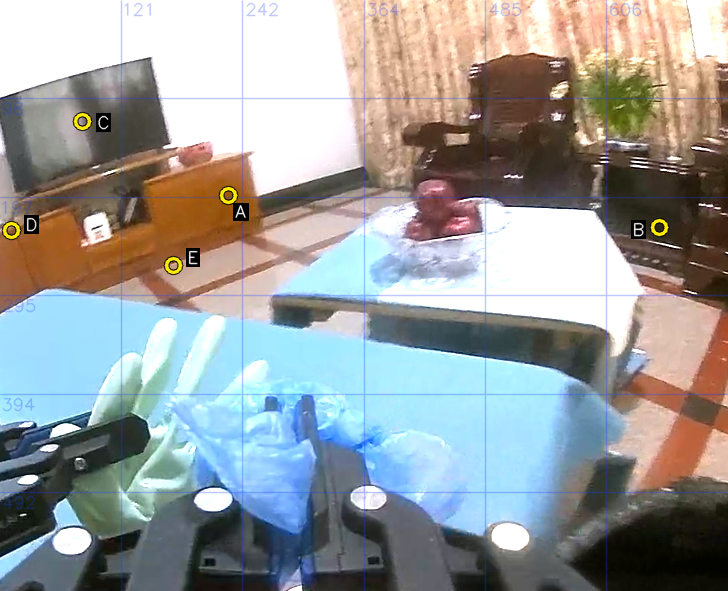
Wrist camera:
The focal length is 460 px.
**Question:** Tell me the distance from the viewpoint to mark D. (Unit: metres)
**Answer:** 2.09 meters.

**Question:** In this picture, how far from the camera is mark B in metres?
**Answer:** 1.81 meters.

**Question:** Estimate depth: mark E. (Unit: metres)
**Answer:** 2.73 meters.

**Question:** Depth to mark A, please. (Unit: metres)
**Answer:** 2.98 meters.

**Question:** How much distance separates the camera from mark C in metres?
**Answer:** 2.34 meters.

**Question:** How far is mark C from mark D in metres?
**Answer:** 0.84 meters.

